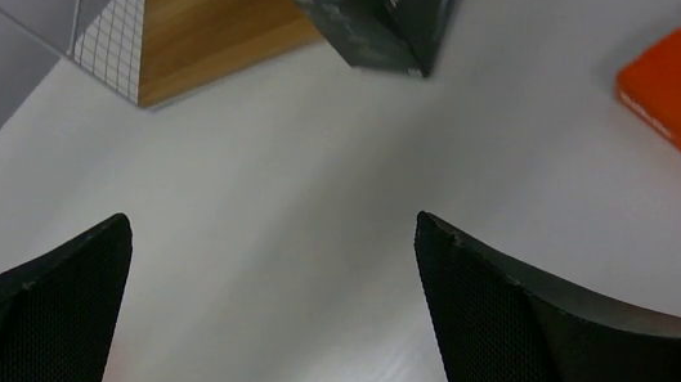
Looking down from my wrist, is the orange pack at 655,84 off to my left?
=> no
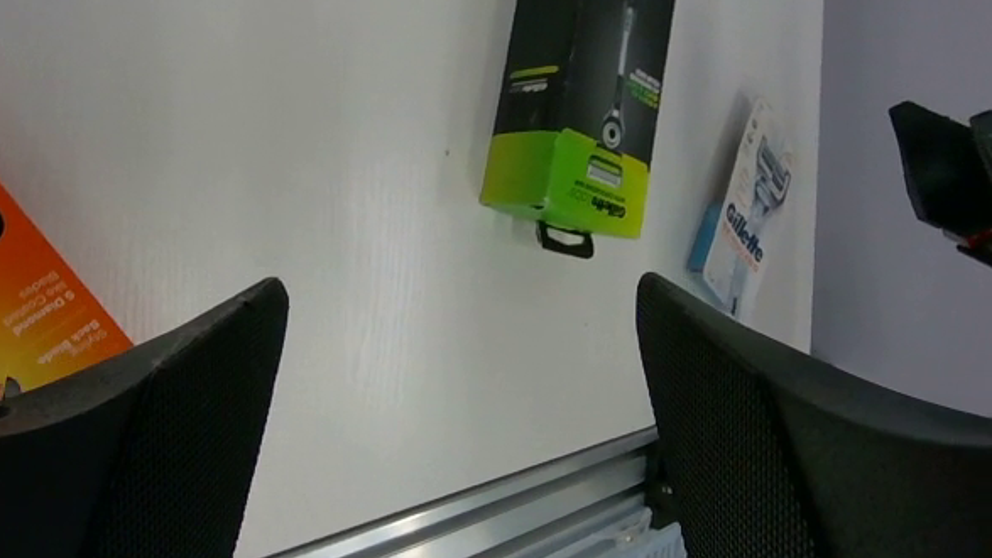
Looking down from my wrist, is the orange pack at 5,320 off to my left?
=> yes
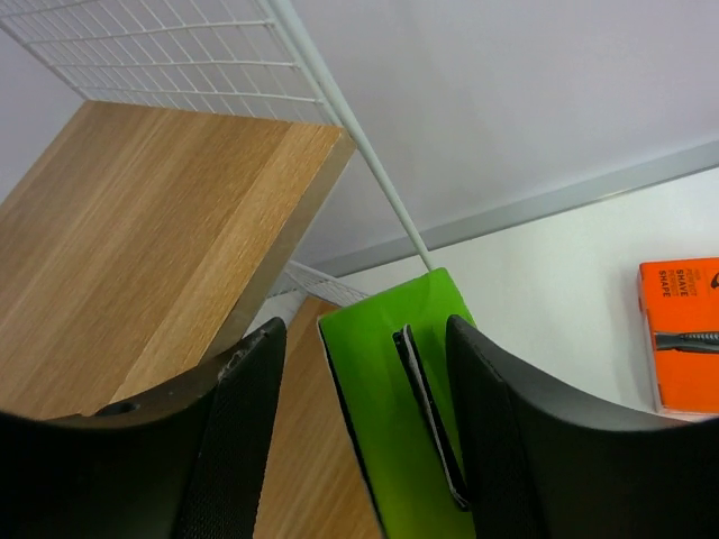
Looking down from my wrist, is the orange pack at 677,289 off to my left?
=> no
